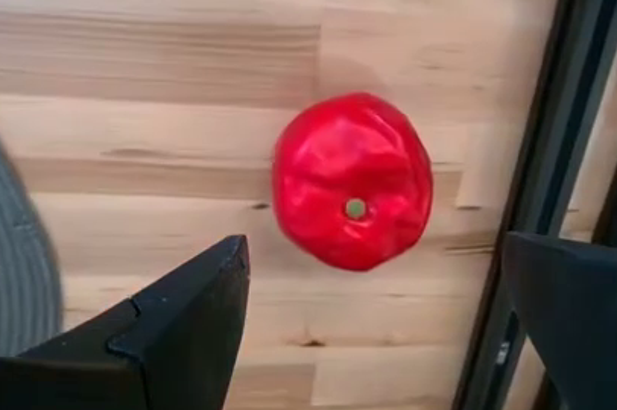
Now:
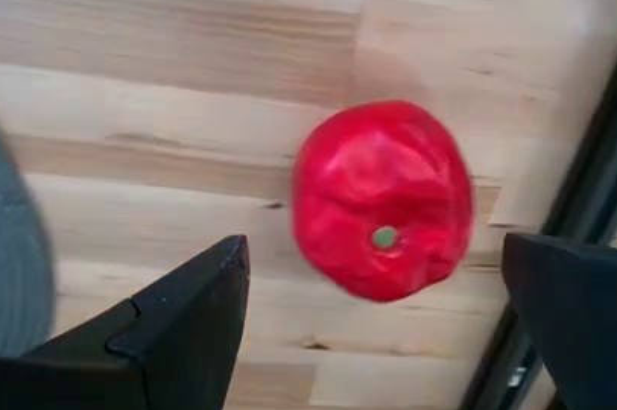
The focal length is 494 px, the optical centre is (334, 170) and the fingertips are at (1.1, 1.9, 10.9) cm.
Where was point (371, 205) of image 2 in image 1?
[341, 180]
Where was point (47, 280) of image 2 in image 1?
[55, 295]
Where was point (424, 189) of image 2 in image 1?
[385, 161]
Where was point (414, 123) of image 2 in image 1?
[371, 108]
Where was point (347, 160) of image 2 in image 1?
[316, 143]
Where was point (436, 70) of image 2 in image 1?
[391, 69]
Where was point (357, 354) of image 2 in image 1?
[353, 348]
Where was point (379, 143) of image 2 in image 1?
[342, 126]
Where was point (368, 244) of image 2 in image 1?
[342, 214]
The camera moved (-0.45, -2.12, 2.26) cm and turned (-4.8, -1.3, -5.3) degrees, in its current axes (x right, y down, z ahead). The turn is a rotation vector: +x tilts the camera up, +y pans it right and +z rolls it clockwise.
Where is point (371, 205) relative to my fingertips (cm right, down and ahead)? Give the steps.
Same point in image 1: (341, 180)
Lens distortion: small
Corrected for the turn = (341, 180) rotated by (4.8, 1.3, 5.3) degrees = (353, 140)
Parallax in y = 140 - 205 = -65 px
Pixels from centre = 140 - 170 = -30 px
Depth = (focal length · move down - pixels from centre · move ahead) / parallax = (494 · (-2.12) - (-30) · 2.26) / (-65) = (-1047.28 - (-67.8)) / (-65) = -979.48 / (-65) = 15.1 cm
Right of the camera = (x - centre x) · depth / focal length = (371 - 334) · 15.1 / 494 = 1.1 cm
Down from the camera = (y - centre y) · depth / focal length = (205 - 170) · 15.1 / 494 = 1.1 cm
Offset = (right, down, depth) - fingertips = (1.1, 1.1, 15.1) - (1.1, 1.9, 10.9) = (0.0, -0.8, 4.2) cm
Between the fingers? no
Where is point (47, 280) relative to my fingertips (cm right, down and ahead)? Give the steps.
Same point in image 1: (55, 295)
Lens distortion: small
Corrected for the turn = (55, 295) rotated by (4.8, 1.3, 5.3) degrees = (66, 226)
Parallax in y = 226 - 280 = -54 px
Pixels from centre = 226 - 170 = 56 px
Depth = (focal length · move down - pixels from centre · move ahead) / parallax = (494 · (-2.12) - 56 · 2.26) / (-54) = (-1047.28 - 126.56) / (-54) = -1173.84 / (-54) = 21.7 cm
Right of the camera = (x - centre x) · depth / focal length = (47 - 334) · 21.7 / 494 = -12.6 cm
Down from the camera = (y - centre y) · depth / focal length = (280 - 170) · 21.7 / 494 = 4.8 cm
Offset = (right, down, depth) - fingertips = (-12.6, 4.8, 21.7) - (1.1, 1.9, 10.9) = (-13.7, 2.9, 10.8) cm
Between the fingers? no
